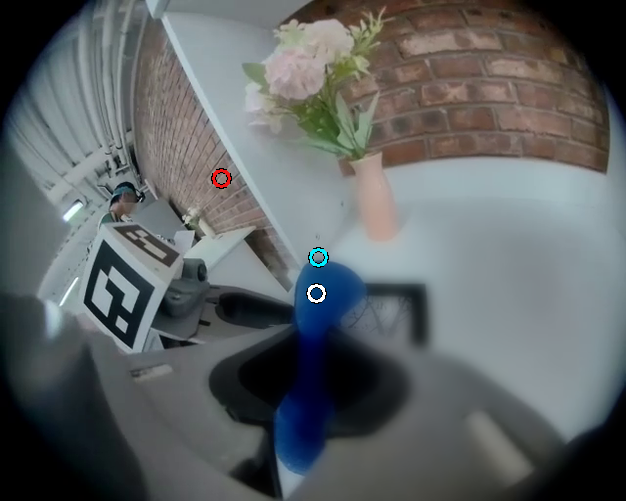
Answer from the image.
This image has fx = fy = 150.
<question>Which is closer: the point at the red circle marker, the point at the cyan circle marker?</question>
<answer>Closer: the point at the cyan circle marker</answer>
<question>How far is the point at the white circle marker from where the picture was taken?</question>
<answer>Approximately 11.0 cm.</answer>
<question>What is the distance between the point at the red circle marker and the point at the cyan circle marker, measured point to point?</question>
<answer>Straight line: 75.5 cm.</answer>
